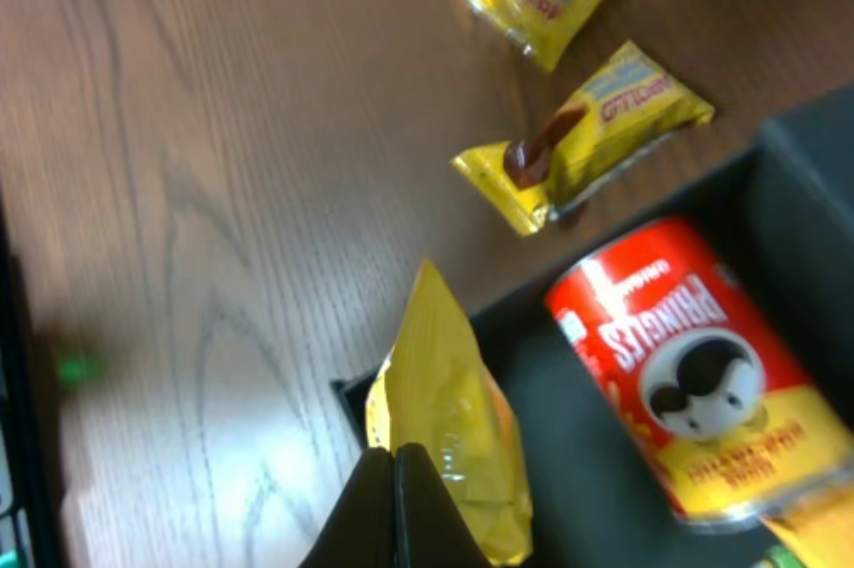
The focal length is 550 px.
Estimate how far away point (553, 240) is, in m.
0.282
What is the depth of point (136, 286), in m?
0.382
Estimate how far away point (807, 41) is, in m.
0.253
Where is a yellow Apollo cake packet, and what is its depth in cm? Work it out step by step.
Pixel: (536, 176)
Endpoints: (490, 201), (672, 78)
Size in pixels = √((672 - 490)² + (201 - 78)²) = 220 px
Physical size ≈ 10.0 cm
Depth = focal length · physical size / size in pixels = 550 · 10.0 / 220 = 25.0 cm
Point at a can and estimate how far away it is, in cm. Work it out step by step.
Pixel: (744, 439)
Endpoints: (618, 239), (782, 503)
Size in pixels = √((782 - 618)² + (503 - 239)²) = 311 px
Physical size ≈ 9.9 cm
Depth = focal length · physical size / size in pixels = 550 · 9.9 / 311 = 17.5 cm
